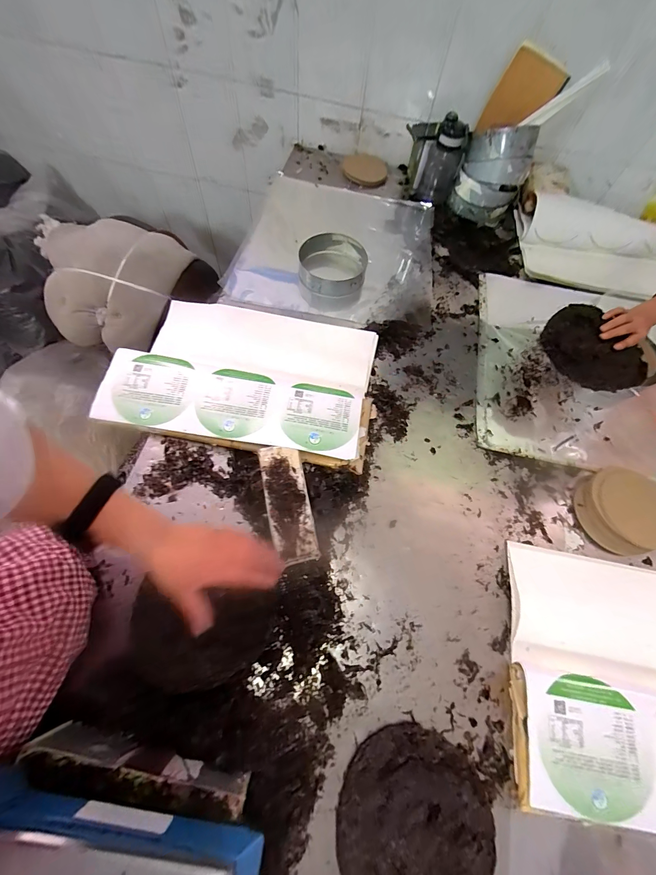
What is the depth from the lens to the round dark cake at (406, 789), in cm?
41.3
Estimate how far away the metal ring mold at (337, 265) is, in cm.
82.0
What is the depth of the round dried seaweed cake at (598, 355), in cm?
62.2
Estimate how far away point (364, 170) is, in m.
1.041
